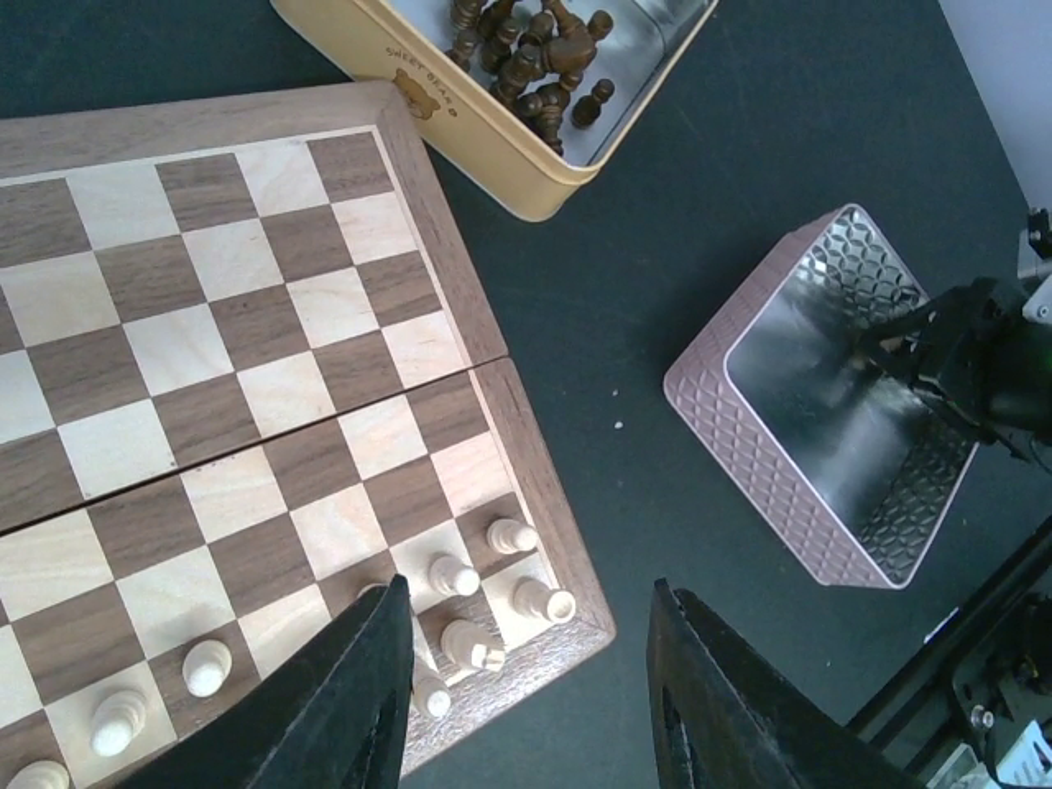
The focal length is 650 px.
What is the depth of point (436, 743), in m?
0.259
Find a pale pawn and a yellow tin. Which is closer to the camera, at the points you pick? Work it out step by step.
Pale pawn: pixel (206, 666), depth: about 22.6 cm
Yellow tin: pixel (378, 40), depth: about 29.0 cm
Compare the depths: 22.6 < 29.0
Closer: pale pawn
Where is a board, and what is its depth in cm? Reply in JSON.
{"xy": [265, 390], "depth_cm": 25.4}
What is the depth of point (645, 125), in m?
0.399
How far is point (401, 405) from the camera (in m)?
0.276
